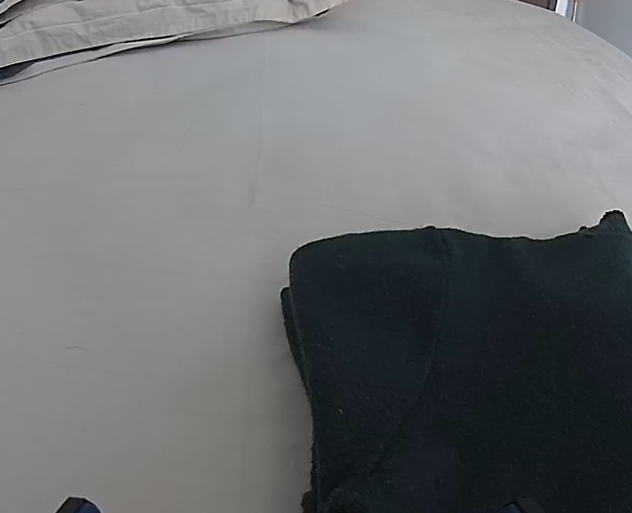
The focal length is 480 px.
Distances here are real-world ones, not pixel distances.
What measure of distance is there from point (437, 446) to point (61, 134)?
0.50 metres

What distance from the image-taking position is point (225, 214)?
0.35 m

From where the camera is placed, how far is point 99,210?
1.158 ft

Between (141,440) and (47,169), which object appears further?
(47,169)

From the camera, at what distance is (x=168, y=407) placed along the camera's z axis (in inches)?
8.81

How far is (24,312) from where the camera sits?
27.0cm

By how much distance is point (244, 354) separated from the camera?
0.823 ft

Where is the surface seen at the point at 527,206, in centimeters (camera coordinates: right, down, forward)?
(17.8, -4.8, 37.9)

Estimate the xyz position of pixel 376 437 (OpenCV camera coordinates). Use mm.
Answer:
(24, 70, 175)

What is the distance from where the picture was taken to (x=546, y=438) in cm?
17.8

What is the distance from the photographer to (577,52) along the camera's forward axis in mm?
851

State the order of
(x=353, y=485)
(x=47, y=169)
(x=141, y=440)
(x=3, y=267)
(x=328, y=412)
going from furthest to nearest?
1. (x=47, y=169)
2. (x=3, y=267)
3. (x=141, y=440)
4. (x=328, y=412)
5. (x=353, y=485)

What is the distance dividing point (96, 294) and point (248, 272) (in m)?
0.10

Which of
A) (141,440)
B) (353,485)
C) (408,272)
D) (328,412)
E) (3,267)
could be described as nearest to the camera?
(353,485)

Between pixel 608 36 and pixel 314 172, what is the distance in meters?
2.60

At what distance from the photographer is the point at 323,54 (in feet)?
2.15

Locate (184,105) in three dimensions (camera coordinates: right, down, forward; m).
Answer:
(-0.143, -0.175, 0.507)

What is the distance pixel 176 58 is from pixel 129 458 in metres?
0.61

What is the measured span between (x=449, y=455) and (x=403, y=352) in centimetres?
5.2

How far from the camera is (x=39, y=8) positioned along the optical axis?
0.68 metres

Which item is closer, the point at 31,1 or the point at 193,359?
the point at 193,359

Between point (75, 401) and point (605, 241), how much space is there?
0.34 m
